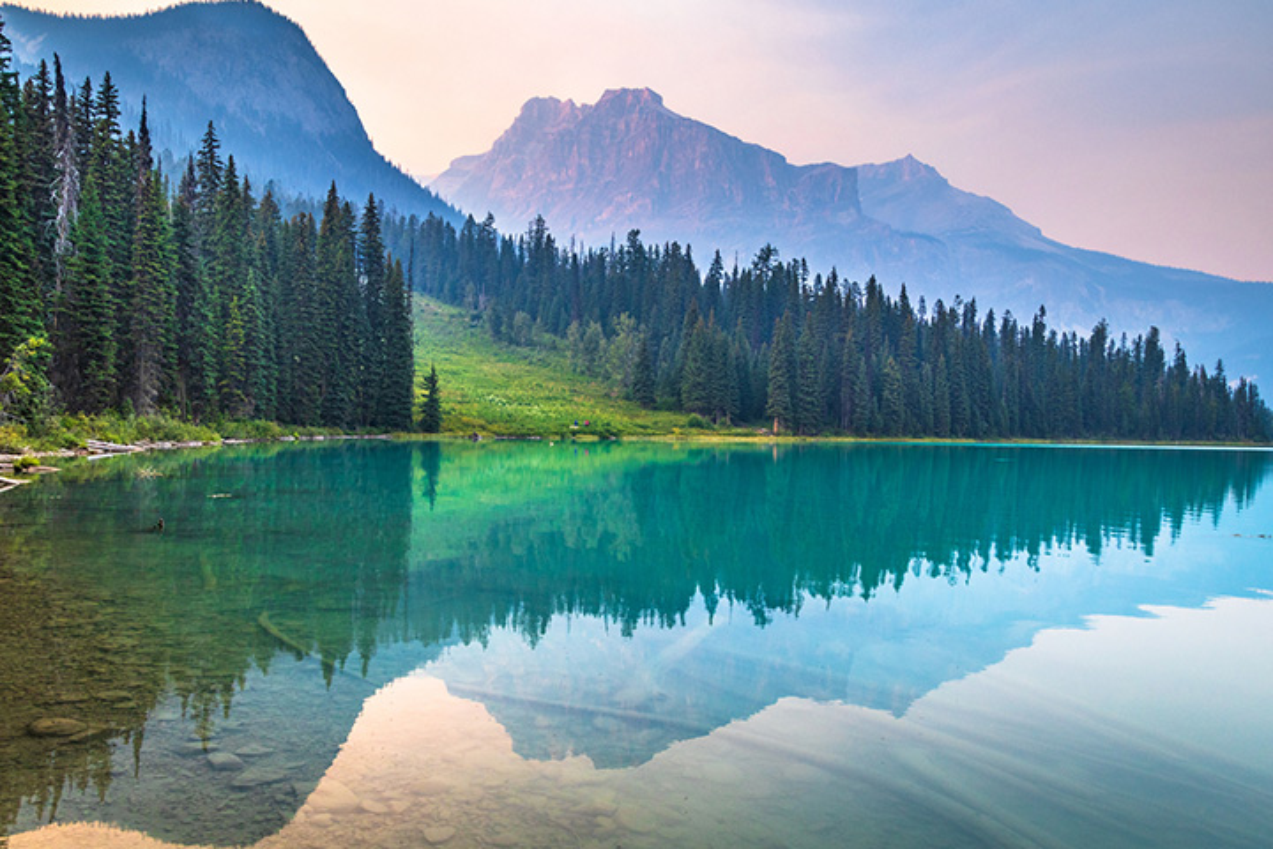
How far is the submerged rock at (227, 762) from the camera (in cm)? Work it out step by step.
Opposite edges: (206, 761), (243, 761)
Real span ≈ 33.8 cm
Apparent span = 243 - 206 = 37 px
Focal length ≈ 770 px
Distance from the camera = focal length * real span / apparent span = 770 * 33.8 / 37 = 703.4 cm
